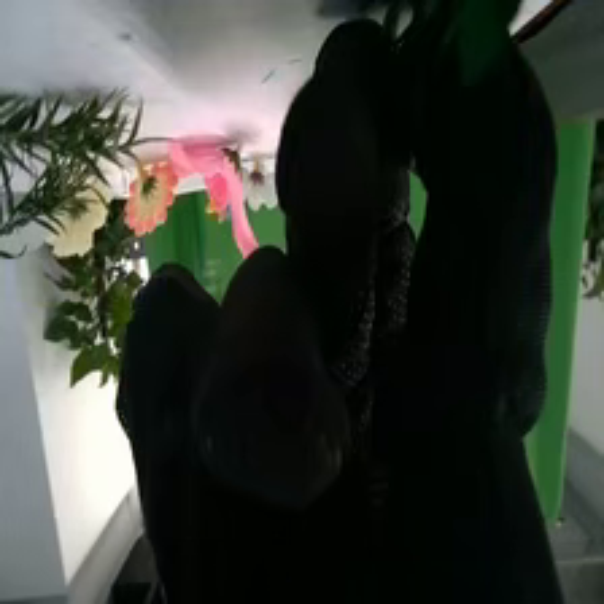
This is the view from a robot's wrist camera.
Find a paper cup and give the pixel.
There isn't a paper cup in this view.

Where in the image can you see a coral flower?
(152,198)

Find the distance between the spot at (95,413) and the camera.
That's 2.75 meters.

